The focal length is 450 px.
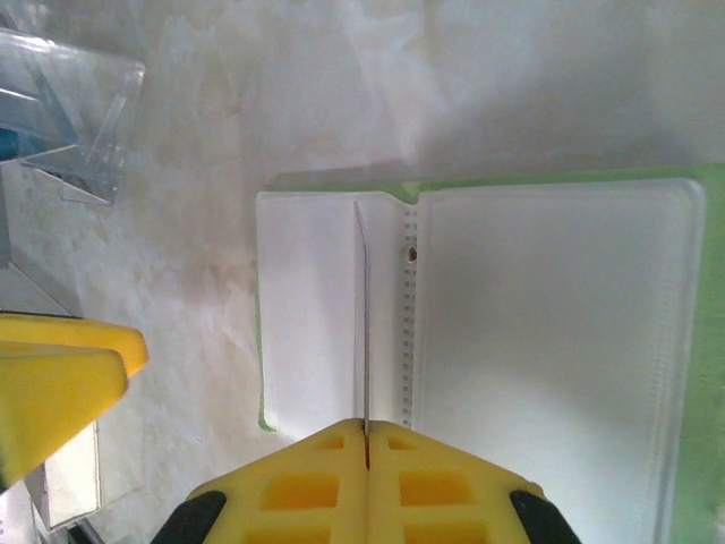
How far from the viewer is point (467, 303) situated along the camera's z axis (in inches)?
4.86

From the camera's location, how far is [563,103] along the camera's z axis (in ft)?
0.34

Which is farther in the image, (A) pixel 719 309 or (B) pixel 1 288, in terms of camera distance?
(B) pixel 1 288

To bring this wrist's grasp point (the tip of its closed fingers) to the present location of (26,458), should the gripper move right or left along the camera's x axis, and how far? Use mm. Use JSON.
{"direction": "left", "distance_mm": 90}

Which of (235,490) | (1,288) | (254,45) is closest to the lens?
(235,490)

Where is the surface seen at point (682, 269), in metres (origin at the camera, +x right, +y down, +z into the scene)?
(0.067, -0.002, 0.093)

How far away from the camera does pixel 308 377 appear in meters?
0.17

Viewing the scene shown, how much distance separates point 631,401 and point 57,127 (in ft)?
0.95

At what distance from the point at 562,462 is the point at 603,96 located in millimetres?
88

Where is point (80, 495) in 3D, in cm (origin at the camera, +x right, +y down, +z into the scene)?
(-25.1, 19.5, 39.3)

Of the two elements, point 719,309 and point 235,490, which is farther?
point 719,309

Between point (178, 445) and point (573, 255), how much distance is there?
0.849 feet

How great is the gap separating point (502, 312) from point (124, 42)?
26.9 centimetres

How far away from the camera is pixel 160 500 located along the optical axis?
11.97 inches

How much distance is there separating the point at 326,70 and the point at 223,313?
0.405 ft

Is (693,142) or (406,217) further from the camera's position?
(406,217)

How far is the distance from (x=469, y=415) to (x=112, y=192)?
0.27 metres

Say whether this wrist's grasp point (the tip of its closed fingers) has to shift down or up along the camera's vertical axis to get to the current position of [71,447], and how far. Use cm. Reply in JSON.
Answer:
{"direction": "down", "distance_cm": 11.1}

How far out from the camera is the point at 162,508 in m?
0.30

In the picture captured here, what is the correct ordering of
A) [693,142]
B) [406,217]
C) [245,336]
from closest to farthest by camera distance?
[693,142] < [406,217] < [245,336]

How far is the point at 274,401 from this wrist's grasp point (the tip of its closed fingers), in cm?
9.9

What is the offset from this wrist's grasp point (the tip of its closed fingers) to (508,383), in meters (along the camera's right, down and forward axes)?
(0.038, -0.007, 0.024)

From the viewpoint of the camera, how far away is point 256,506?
0.200ft

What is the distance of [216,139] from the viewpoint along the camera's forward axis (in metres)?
0.20

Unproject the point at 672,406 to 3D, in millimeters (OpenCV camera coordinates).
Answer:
(68, 28, 97)

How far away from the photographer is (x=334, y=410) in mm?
160

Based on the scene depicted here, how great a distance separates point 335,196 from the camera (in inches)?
5.77
